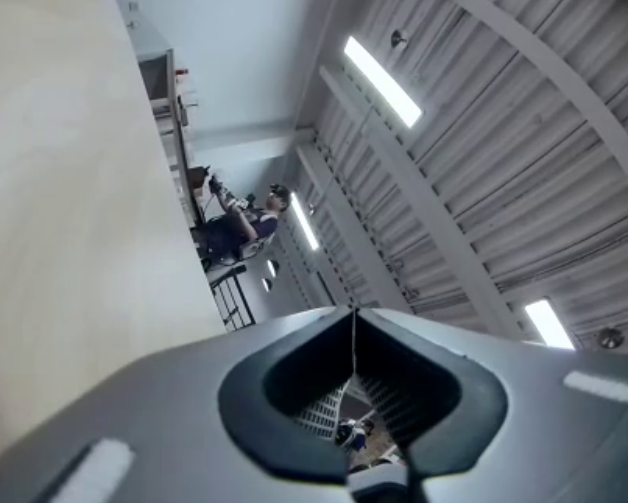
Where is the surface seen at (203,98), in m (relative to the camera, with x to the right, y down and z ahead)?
(-1.585, -1.955, 2.648)

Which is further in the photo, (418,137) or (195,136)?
(195,136)

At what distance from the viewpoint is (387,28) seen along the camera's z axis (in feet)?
5.998

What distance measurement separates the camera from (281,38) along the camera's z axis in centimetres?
217.7

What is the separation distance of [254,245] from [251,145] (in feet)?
7.624

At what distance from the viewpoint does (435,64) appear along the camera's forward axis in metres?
1.607

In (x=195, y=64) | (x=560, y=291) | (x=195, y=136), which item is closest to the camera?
(x=560, y=291)

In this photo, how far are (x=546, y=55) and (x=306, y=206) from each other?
165.60 inches

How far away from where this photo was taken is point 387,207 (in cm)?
312.7

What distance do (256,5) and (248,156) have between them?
2.374 m

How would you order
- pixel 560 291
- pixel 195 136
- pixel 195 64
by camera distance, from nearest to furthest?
pixel 560 291
pixel 195 64
pixel 195 136

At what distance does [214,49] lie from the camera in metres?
2.042

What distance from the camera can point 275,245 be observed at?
5.153 metres

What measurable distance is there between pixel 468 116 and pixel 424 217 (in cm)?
112.5

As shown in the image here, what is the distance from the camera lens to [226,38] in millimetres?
1966

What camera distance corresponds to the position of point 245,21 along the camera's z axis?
1.831m

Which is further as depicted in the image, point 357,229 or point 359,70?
point 357,229

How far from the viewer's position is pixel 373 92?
247.4 centimetres

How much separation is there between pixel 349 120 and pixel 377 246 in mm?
2030

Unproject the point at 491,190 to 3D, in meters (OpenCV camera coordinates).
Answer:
(1.630, -0.494, 1.729)

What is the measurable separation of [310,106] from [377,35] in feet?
5.666

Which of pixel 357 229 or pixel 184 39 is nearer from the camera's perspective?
pixel 184 39

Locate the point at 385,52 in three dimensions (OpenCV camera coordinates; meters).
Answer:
(0.782, -2.317, 2.014)
